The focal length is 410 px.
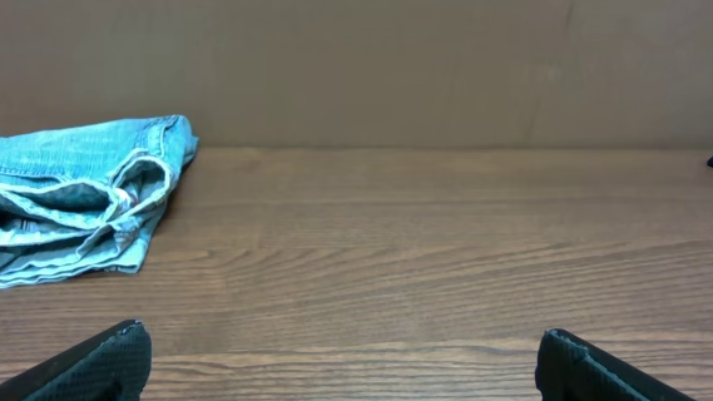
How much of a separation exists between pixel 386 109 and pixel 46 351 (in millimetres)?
480

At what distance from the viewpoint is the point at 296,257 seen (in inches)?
15.37

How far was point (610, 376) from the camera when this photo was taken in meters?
0.072

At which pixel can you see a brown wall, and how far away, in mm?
(346, 49), 545 mm

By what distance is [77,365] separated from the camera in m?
0.070

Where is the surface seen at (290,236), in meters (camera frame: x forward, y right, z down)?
(0.421, -0.069, 0.037)

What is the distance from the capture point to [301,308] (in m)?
0.334

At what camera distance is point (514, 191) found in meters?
0.535

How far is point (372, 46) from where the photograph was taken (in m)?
0.548

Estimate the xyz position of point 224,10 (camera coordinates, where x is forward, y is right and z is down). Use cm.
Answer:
(50.4, -16.5, -23.8)

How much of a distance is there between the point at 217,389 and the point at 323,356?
75 mm

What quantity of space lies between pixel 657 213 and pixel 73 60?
76.6 centimetres

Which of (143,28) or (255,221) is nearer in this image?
(255,221)

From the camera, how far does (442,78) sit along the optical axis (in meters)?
0.583

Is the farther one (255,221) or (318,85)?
(318,85)

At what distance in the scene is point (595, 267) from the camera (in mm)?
404

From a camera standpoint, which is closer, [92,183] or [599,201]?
[92,183]

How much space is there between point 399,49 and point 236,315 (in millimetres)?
405
